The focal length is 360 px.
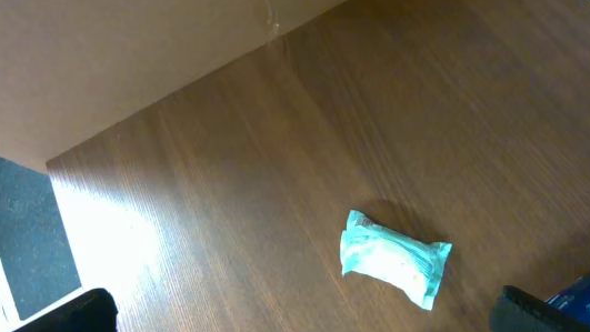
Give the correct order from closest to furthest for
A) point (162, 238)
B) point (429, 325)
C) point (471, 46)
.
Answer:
point (429, 325)
point (162, 238)
point (471, 46)

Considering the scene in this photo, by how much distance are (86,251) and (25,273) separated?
1.240 meters

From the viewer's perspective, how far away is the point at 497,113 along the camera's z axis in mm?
461

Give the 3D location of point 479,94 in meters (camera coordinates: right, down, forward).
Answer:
(0.250, -0.096, 0.475)

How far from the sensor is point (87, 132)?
1.767 ft

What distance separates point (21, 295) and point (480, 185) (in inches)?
64.44

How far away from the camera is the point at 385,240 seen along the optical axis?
380 mm

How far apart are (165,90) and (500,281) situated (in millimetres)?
510

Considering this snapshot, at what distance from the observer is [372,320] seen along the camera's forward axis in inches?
15.45

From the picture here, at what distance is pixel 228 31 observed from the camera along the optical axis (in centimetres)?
51.0

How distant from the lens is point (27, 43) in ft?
1.298

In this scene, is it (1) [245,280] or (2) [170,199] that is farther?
(2) [170,199]

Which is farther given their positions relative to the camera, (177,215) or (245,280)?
(177,215)

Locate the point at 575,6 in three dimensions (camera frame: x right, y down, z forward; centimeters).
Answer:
(40.7, -23.3, 50.3)

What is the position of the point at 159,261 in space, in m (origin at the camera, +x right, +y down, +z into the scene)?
(-0.171, 0.121, 0.462)

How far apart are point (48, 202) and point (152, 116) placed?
1284 mm

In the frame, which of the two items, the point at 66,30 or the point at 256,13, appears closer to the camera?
the point at 66,30

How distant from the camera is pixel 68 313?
73mm

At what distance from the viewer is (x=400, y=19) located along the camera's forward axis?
0.544 meters

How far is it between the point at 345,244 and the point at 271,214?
0.107 m

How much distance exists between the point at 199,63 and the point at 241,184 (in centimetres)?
19.1

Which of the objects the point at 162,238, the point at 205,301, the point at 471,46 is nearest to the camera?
the point at 205,301

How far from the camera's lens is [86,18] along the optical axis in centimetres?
40.2
